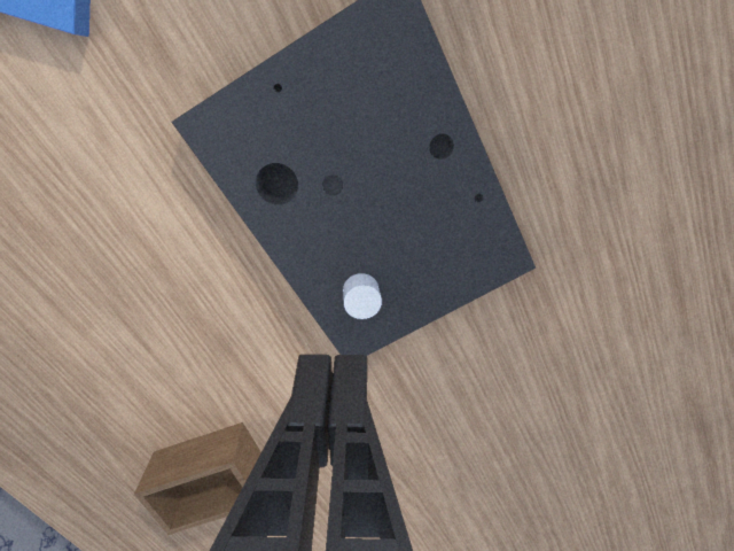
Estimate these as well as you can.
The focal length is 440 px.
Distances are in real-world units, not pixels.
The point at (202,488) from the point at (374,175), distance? about 32.8 centimeters
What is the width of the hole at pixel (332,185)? about 1.4 centimeters
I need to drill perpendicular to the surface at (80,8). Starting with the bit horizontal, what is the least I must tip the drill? about 1°
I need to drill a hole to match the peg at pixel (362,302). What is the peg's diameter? about 2.5 centimeters
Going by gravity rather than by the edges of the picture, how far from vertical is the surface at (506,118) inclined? about 90°
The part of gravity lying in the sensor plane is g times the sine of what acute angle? about 25°
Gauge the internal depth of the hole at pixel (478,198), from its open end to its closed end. about 0.5 centimeters
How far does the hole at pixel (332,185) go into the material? about 0.4 centimeters
